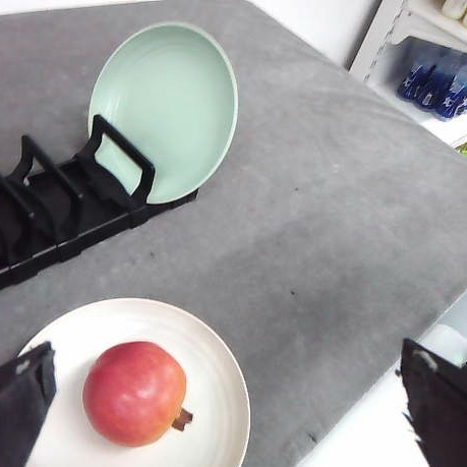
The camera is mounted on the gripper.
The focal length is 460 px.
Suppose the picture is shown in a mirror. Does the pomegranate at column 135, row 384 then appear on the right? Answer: Yes.
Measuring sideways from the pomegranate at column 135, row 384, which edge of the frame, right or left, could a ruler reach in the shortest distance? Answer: Left.
